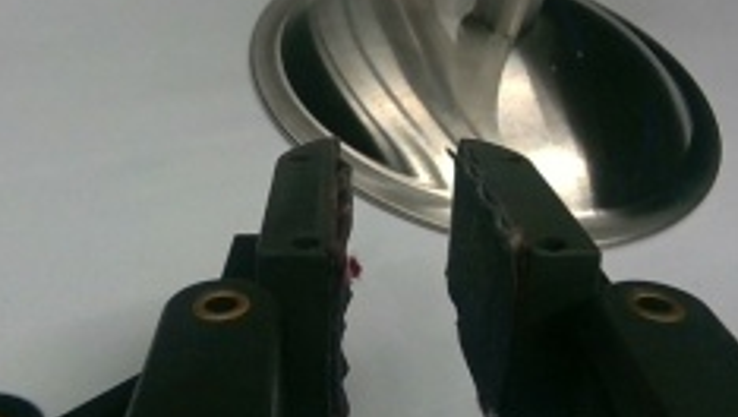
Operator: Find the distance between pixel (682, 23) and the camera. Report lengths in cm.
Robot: 26.9
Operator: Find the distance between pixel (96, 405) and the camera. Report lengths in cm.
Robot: 6.8
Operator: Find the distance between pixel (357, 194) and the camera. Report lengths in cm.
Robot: 17.4
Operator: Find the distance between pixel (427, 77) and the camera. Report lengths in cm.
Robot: 20.7
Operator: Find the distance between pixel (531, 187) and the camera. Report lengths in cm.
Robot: 9.1
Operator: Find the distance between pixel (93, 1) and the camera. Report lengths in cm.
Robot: 21.6
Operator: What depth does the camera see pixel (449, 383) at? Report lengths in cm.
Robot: 14.3
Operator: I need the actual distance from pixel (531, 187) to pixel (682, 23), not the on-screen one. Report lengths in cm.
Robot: 21.6
